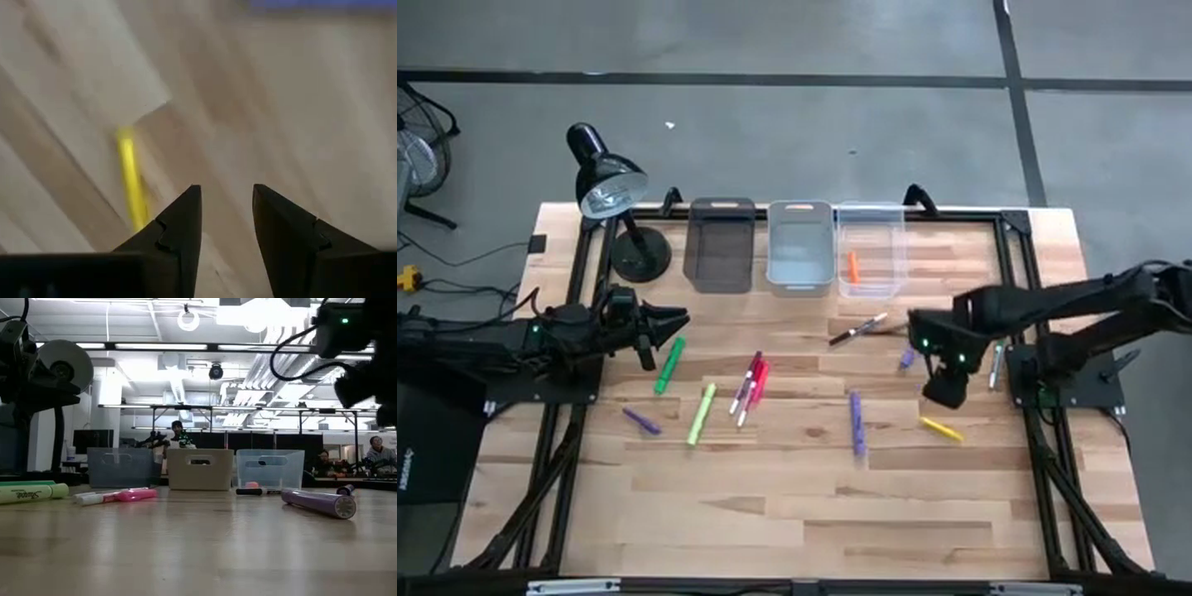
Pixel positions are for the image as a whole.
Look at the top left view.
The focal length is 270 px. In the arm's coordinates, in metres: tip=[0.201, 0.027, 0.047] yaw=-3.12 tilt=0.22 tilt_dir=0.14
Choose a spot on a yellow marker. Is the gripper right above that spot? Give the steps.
Yellow marker: pixel (130, 186)
Going straight down, the gripper lands at: (245, 135)
Gap right in the picture ≈ -0.077 m
Gap up in the picture ≈ -0.038 m
Picture right, in the arm's axes = (cos(yaw), sin(yaw)) = (cos(-3.12), sin(-3.12)) = (-1.000, -0.022)
Picture up, in the arm's axes = (-sin(yaw), cos(yaw)) = (0.022, -1.000)
Move = gap right * picture right + gap up * picture up = -0.077 * (-1.000, -0.022) + (-0.038) * (0.022, -1.000) = (0.076, 0.040) m
Target = tip + move = (0.201, 0.027) + (0.076, 0.040) = (0.277, 0.067) m
Distance to move = sqrt(0.076^2 + 0.040^2) = 0.086 m
Lined up (within 0.02 m)? 0.086 >= 0.02, so no
